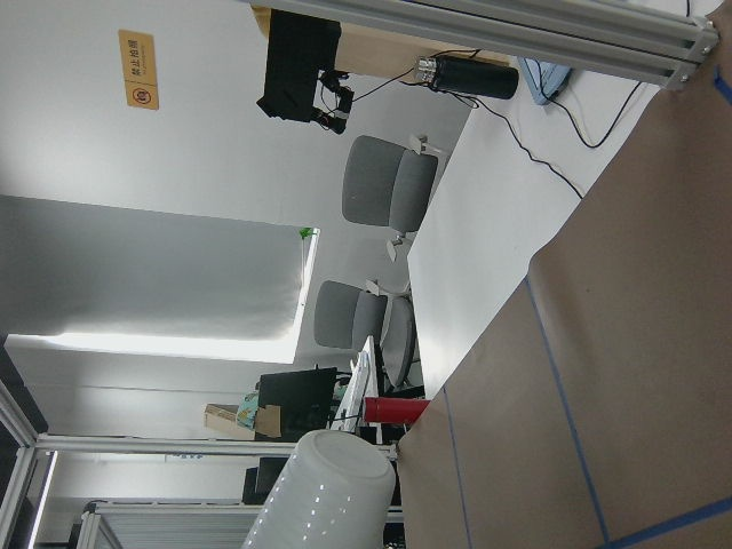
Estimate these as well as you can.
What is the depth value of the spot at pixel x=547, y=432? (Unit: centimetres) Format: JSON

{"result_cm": 76.1}

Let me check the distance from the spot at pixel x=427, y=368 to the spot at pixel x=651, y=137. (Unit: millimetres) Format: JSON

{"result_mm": 1091}

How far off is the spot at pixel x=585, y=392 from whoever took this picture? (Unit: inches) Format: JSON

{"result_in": 26.9}

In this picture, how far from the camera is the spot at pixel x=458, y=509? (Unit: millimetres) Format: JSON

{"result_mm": 1039}

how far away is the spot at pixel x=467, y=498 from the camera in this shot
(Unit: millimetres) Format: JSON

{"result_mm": 1004}

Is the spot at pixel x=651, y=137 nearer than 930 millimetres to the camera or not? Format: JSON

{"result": true}

